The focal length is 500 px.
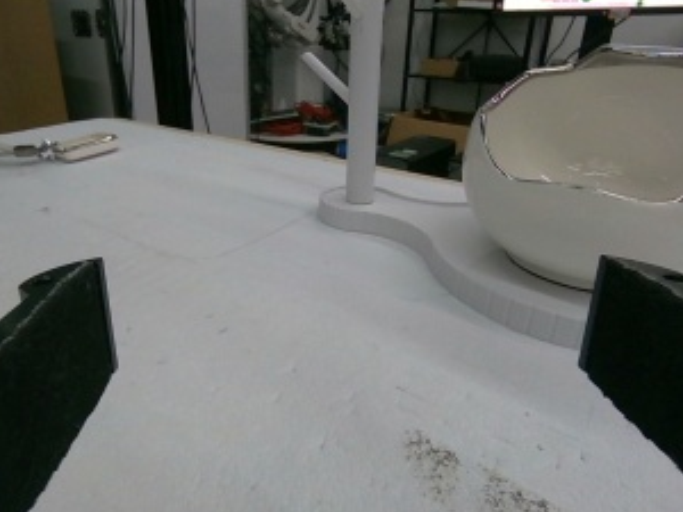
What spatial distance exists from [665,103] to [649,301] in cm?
22.7

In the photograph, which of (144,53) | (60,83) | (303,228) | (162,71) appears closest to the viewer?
(303,228)

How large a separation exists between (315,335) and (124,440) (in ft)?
0.305

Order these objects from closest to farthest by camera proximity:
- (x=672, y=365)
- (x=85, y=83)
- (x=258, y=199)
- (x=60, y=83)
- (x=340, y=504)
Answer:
(x=672, y=365), (x=340, y=504), (x=258, y=199), (x=60, y=83), (x=85, y=83)

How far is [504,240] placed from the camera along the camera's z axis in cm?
25.3

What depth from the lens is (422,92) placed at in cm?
332.5

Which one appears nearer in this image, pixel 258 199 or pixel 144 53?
pixel 258 199

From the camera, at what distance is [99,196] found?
1.261 ft

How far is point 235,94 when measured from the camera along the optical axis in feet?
8.532

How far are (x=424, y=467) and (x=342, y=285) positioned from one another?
12.3cm

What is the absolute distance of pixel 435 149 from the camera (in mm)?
1827

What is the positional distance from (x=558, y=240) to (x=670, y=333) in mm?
153

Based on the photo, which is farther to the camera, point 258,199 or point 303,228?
point 258,199

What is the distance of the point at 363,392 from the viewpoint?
0.638 feet

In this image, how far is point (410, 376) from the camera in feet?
0.672

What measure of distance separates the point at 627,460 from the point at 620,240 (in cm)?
8.7

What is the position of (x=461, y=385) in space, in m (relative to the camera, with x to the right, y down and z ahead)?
(0.047, 0.052, 0.202)

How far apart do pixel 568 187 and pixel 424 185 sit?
0.227 metres

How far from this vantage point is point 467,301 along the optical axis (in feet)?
0.844

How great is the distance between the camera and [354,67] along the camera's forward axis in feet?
1.038

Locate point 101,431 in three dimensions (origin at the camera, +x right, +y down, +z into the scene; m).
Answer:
(-0.085, 0.062, 0.167)

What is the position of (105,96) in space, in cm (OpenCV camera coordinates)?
(-107.0, -72.6, 215.0)

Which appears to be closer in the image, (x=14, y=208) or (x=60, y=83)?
(x=14, y=208)
